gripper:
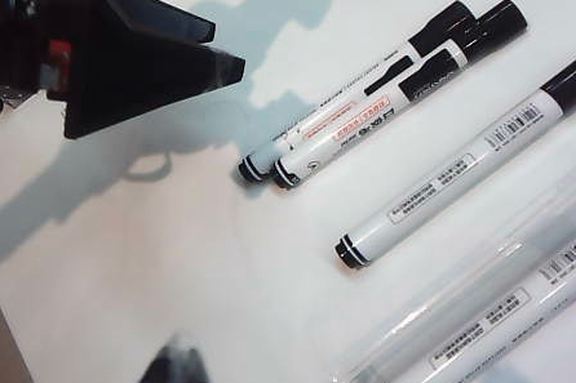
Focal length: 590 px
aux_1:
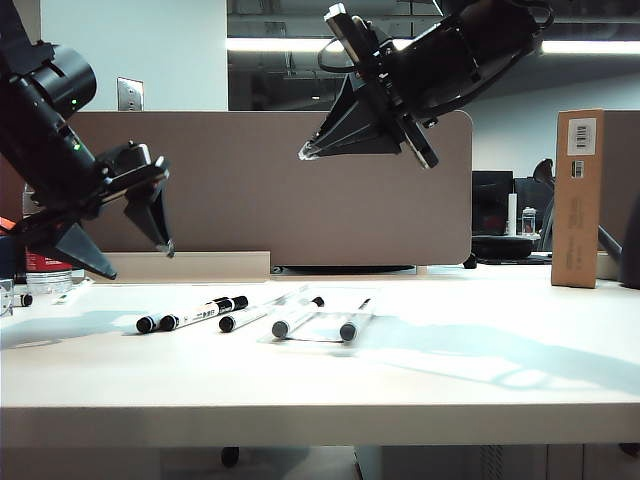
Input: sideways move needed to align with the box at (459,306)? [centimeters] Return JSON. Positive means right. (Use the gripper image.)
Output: {"right_cm": 9.9}
